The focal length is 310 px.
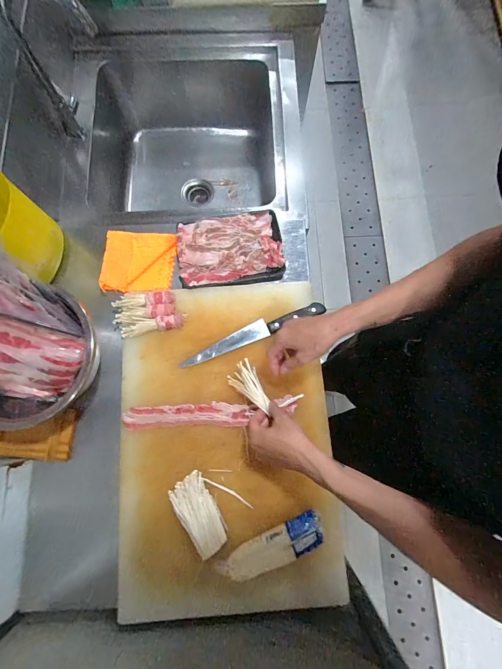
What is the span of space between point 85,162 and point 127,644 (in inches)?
41.69

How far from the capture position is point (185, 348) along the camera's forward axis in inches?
24.41

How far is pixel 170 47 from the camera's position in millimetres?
875

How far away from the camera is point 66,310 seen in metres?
0.56

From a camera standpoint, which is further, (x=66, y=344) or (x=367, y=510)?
(x=66, y=344)

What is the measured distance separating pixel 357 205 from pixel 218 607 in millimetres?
1633

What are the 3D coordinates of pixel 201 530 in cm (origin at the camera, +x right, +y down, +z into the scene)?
(-8.2, 32.5, 50.8)

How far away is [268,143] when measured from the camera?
3.560ft

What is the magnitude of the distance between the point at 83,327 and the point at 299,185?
4.224 feet

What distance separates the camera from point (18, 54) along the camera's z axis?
65.8 cm

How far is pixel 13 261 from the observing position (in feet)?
1.69

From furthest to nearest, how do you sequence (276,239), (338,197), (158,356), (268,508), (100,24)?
1. (338,197)
2. (100,24)
3. (276,239)
4. (158,356)
5. (268,508)

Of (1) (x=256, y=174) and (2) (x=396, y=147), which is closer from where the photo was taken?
(1) (x=256, y=174)

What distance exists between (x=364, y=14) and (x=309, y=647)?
108.59 inches

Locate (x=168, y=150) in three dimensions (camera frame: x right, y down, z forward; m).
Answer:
(-0.285, -0.640, 1.067)

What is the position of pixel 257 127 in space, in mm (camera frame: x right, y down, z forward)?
(22, -727, 1081)

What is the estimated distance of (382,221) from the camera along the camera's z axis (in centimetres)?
155.7

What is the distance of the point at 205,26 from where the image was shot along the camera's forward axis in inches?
34.13

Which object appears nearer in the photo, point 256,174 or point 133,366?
point 133,366

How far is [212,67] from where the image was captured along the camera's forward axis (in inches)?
36.26

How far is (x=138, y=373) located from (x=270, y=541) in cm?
38.1

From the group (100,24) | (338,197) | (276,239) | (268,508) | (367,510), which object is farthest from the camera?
(338,197)

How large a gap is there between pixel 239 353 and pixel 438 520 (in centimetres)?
39.3
